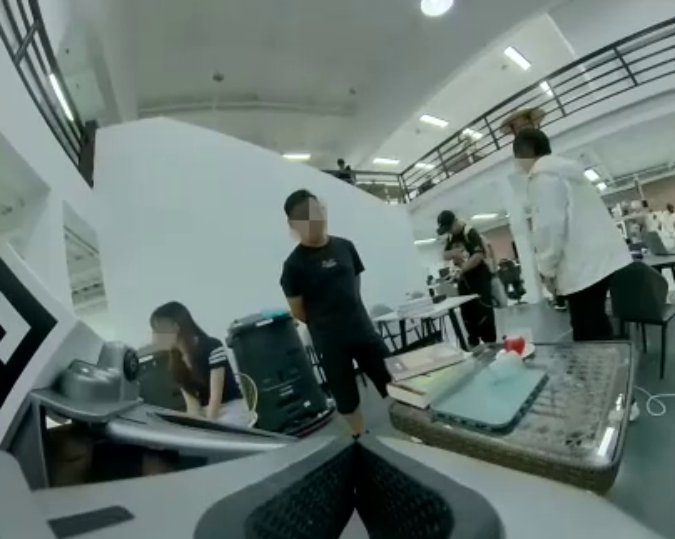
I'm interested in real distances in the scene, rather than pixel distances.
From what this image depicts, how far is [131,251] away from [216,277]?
755 millimetres

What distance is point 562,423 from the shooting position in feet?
1.161

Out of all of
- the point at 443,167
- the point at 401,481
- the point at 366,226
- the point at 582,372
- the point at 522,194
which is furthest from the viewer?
the point at 443,167

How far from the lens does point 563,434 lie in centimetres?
32.0

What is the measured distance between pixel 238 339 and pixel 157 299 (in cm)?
78.9

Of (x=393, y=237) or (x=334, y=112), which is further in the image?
(x=334, y=112)

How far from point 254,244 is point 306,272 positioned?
1.296 metres

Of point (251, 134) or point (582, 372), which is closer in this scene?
point (582, 372)

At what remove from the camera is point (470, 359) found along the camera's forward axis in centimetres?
72.1

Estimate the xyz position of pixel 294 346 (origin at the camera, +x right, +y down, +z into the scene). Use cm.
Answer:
(-34.9, 61.1, 195.4)

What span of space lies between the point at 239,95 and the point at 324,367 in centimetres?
568.9

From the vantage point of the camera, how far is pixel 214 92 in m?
4.403

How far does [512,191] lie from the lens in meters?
3.762

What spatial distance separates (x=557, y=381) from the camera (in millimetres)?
507

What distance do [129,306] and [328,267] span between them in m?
1.668

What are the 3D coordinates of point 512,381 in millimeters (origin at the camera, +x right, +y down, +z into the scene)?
(507, 310, 586)

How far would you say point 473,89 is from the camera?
4.128 meters

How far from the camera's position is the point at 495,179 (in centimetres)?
397.8

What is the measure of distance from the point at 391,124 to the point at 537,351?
585.2 centimetres

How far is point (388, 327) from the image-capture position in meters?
2.960

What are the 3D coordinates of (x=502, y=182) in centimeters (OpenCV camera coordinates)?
(281.3, -160.6, 388.7)

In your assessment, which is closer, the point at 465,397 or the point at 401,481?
the point at 401,481

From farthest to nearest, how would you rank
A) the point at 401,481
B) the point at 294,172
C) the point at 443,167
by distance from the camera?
the point at 443,167 → the point at 294,172 → the point at 401,481
